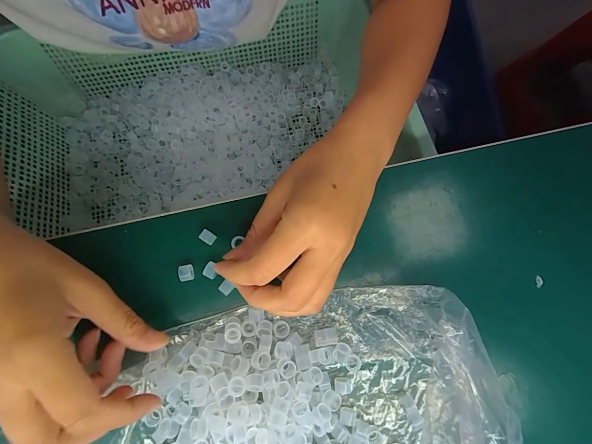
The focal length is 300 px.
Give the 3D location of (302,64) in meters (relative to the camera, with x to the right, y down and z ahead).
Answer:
(0.008, -0.221, 0.425)

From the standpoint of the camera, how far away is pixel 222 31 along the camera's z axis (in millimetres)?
287

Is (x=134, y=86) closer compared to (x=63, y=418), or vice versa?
(x=63, y=418)

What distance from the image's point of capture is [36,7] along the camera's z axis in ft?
0.823

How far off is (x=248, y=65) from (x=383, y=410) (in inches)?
16.34

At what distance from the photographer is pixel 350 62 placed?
1.254 ft

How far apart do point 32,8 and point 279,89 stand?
25.3cm

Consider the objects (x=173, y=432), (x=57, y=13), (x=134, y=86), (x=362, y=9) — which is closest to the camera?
(x=173, y=432)

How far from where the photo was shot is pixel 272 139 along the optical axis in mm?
394

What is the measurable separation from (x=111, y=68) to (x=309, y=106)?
0.255m

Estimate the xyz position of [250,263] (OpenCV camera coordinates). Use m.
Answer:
(-0.027, 0.025, 0.180)

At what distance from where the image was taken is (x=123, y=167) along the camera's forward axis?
0.387 meters

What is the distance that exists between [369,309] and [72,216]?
0.358 metres

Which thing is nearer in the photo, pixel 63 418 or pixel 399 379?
pixel 63 418

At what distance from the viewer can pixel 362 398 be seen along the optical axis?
0.747ft

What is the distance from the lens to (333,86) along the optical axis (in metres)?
0.419

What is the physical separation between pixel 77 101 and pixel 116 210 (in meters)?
0.158

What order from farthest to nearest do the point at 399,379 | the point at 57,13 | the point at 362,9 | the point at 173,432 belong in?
the point at 362,9
the point at 57,13
the point at 399,379
the point at 173,432

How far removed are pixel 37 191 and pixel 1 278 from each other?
0.730 ft

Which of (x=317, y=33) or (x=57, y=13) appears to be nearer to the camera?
(x=57, y=13)

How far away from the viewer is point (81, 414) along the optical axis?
155 millimetres

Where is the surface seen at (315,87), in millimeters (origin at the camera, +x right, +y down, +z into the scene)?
(28, -189, 426)

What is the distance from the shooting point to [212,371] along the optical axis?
0.710 feet
